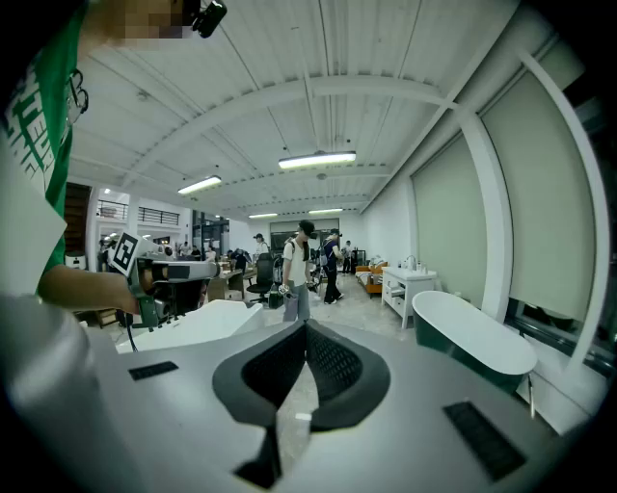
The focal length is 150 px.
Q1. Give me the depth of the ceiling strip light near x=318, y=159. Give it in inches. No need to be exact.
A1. 76 inches.

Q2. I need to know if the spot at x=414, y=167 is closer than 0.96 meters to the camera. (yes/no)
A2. No.

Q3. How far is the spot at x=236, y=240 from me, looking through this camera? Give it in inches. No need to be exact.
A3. 195 inches.

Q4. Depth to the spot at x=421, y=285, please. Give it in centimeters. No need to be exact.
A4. 166 centimeters.

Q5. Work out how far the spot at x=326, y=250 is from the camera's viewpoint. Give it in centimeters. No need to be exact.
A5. 277 centimeters.

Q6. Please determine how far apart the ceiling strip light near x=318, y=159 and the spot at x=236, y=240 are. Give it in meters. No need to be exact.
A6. 4.21 meters.

